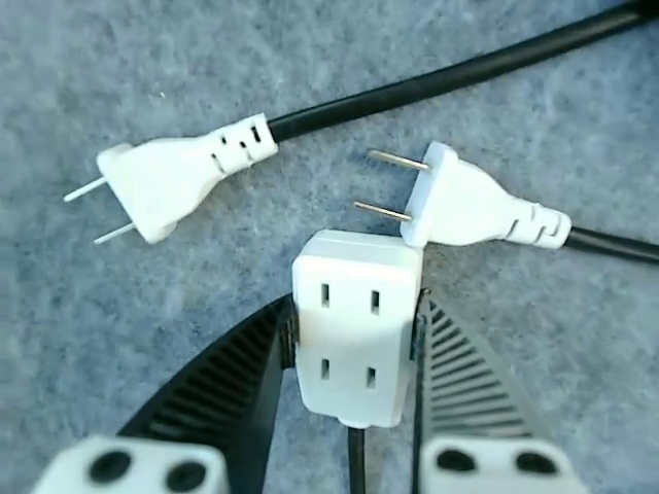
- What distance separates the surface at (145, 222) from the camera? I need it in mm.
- Approximately 133 millimeters.
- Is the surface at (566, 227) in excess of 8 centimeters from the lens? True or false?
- True
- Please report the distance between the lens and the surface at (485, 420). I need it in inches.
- Depth: 3.4 inches.
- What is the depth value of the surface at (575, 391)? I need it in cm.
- The depth is 15.2 centimeters.
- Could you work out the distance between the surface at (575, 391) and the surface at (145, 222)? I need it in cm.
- My estimate is 14.4 centimeters.
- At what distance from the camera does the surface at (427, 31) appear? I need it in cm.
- I'd say 11.8 centimeters.
